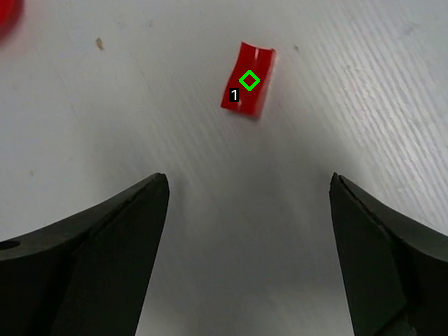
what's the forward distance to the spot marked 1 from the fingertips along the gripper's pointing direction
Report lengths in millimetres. 44 millimetres
